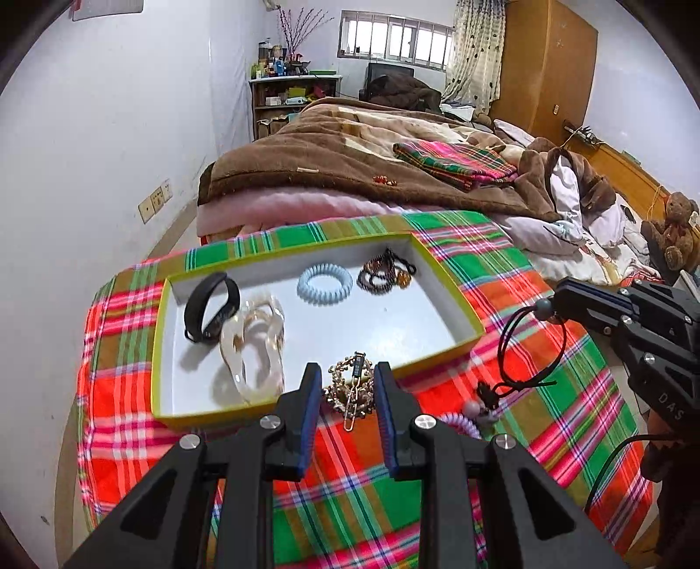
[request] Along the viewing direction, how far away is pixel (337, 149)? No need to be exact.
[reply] 0.57 m
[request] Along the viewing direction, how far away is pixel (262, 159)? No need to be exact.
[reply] 0.45 m
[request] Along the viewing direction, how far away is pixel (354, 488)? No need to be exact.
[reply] 0.15 m
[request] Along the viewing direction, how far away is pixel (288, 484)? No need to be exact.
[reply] 0.15 m
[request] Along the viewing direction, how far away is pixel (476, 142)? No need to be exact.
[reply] 0.95 m
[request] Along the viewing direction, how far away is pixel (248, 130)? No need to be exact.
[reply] 1.76 m
